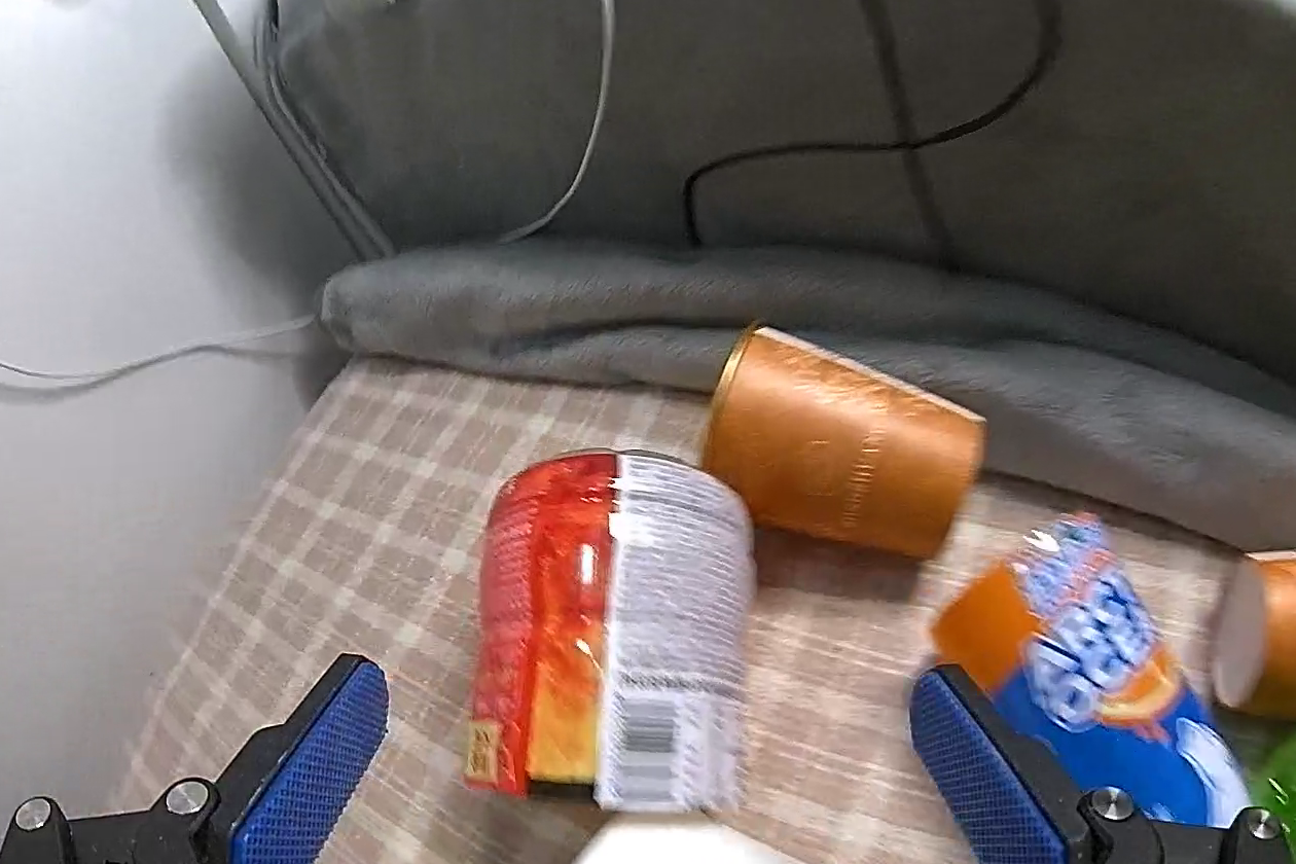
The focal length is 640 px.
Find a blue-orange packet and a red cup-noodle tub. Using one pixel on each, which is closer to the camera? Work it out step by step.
Blue-orange packet: pixel (1103, 670), depth: about 12.4 cm
Red cup-noodle tub: pixel (618, 628), depth: about 15.1 cm
Comparison: 12.4 < 15.1
Closer to the camera: blue-orange packet
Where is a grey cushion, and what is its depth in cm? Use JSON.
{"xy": [778, 59], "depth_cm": 17.8}
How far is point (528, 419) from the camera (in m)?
0.304
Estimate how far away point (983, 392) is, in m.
0.199
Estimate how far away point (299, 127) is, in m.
0.297
